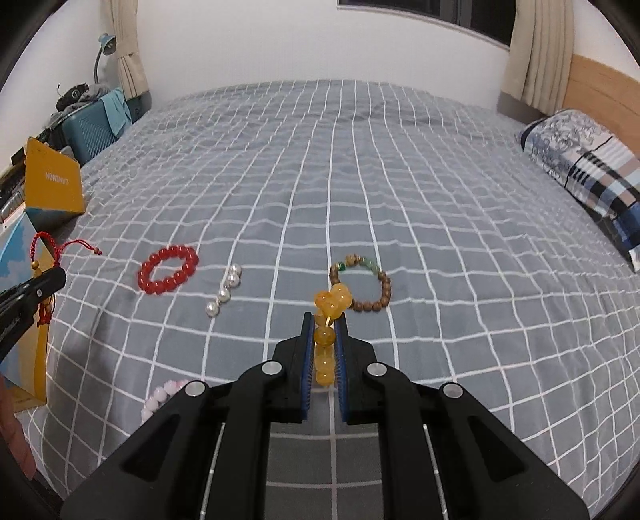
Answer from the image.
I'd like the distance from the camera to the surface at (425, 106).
69.3 cm
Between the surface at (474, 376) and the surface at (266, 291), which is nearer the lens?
the surface at (474, 376)
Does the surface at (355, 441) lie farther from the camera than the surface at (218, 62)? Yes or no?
no
